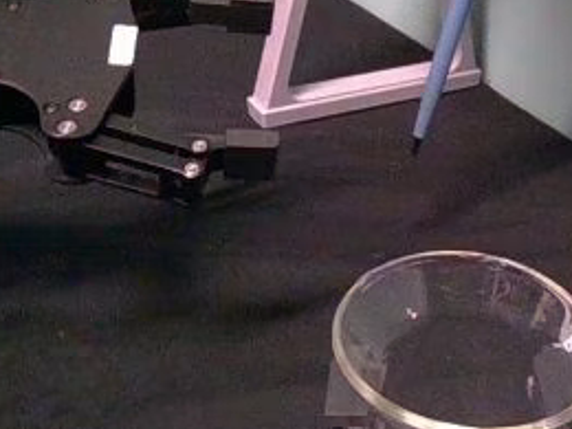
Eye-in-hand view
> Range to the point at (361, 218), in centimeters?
44.9
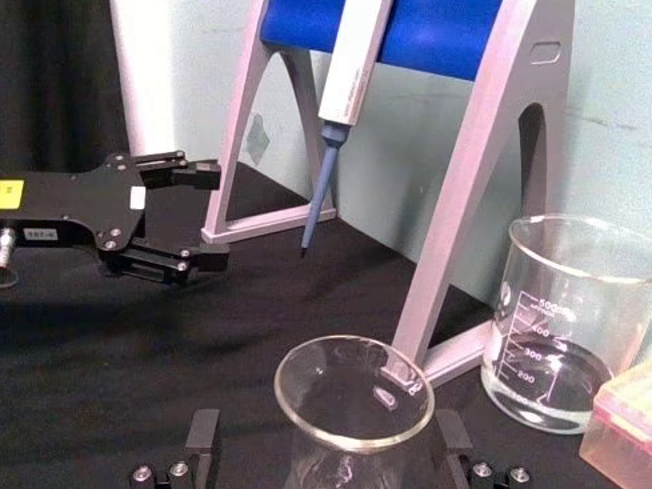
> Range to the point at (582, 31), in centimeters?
36.5
